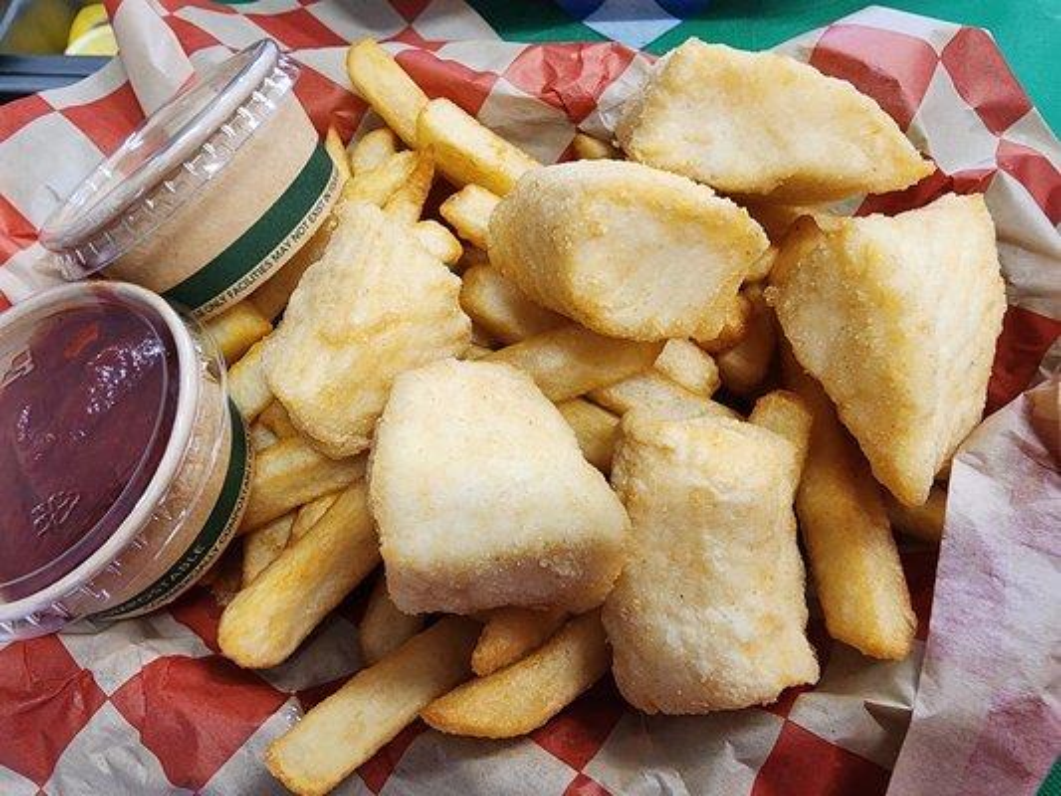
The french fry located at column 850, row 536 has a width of 16 millimeters.
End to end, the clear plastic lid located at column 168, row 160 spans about 69 millimeters.
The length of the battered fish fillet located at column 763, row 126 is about 65 millimeters.
